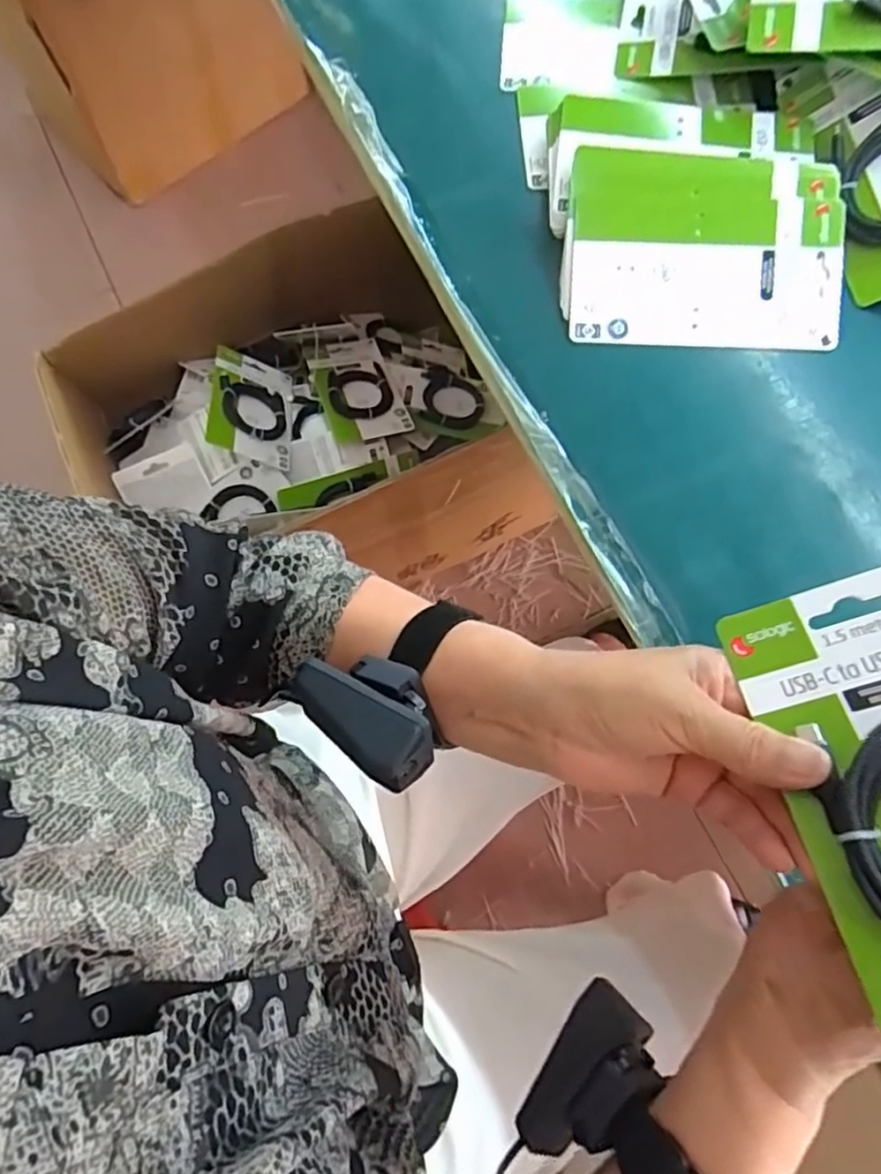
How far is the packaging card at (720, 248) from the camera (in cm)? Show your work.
Edges: (562, 248), (844, 248)
True size ≈ 19.6 cm
Apparent size = 844 − 562 = 282 px
Focal length ≈ 670 px
Depth = focal length × true size ÷ apparent size = 670 × 19.6 ÷ 282 = 46.6 cm
